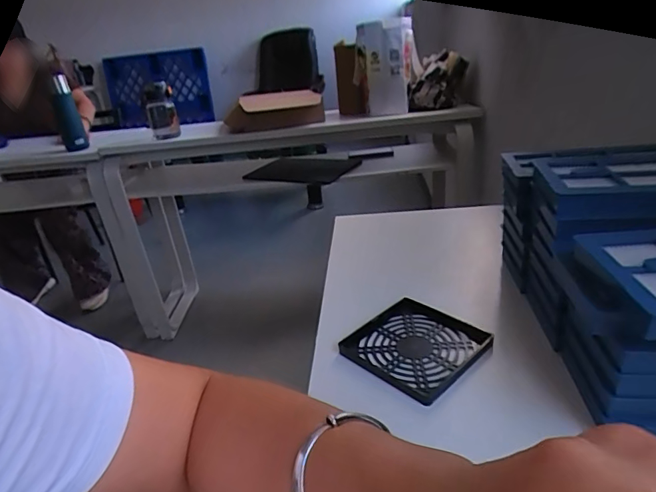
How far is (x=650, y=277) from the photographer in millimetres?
259

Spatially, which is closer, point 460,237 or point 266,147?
point 460,237

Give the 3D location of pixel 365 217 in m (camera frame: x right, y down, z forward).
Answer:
(0.055, -0.042, 0.646)

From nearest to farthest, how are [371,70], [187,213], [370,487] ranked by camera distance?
1. [370,487]
2. [371,70]
3. [187,213]

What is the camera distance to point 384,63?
3.698 ft

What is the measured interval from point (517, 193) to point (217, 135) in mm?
1060

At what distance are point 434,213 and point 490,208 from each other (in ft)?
0.254

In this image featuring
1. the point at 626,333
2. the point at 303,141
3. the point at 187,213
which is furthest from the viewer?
the point at 187,213

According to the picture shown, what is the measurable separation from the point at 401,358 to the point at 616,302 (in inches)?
6.77

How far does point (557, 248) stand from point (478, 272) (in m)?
0.254

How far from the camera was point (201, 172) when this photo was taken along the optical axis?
1448mm

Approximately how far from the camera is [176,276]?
1919 millimetres

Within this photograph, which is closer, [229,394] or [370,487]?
[370,487]

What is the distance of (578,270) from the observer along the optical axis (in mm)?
301

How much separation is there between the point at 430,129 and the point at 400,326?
38.46 inches

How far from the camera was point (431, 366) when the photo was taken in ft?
1.192

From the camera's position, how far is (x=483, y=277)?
575 millimetres

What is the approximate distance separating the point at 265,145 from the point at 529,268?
3.440ft

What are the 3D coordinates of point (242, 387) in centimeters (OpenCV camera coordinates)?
(-5.7, 9.4, 29.4)

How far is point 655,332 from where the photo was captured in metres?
0.230

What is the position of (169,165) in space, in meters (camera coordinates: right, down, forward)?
(-0.531, -0.272, 1.485)

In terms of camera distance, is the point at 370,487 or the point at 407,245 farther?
the point at 407,245

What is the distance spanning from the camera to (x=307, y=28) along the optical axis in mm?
2585
